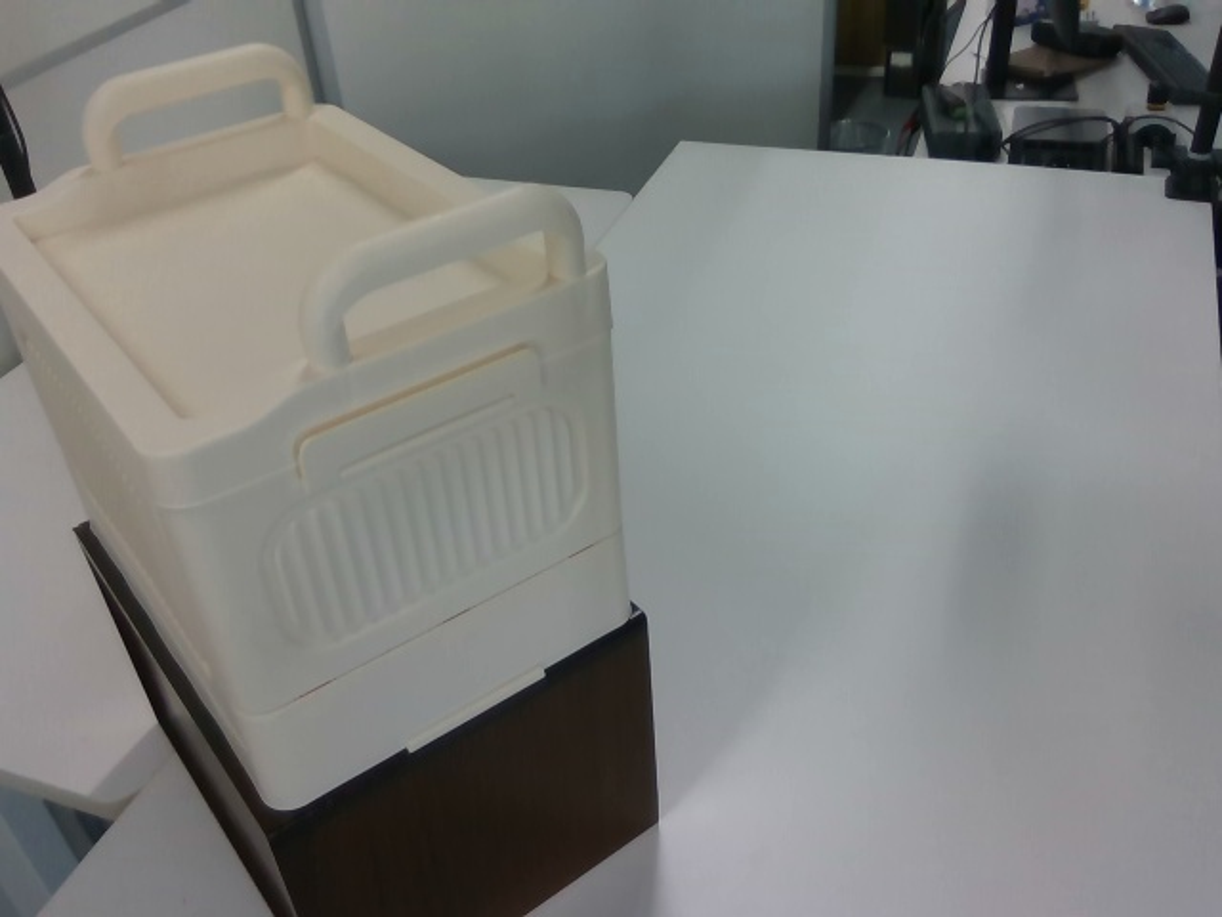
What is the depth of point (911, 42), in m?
0.92
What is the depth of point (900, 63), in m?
0.95
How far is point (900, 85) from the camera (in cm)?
96.3
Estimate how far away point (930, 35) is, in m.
1.03
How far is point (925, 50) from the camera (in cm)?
103.5
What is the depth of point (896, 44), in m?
0.93
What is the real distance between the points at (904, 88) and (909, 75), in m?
0.01
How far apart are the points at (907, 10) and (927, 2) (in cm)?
3.8
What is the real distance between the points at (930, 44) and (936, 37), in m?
0.008
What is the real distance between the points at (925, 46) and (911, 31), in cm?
12.7
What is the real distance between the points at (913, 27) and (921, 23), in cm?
2.8
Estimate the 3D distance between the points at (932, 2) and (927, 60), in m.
0.11
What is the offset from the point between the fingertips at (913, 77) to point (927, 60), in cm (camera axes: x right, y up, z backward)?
2.0, 2.5, -3.0
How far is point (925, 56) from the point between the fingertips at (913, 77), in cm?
4.4
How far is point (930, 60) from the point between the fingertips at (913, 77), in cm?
4.4
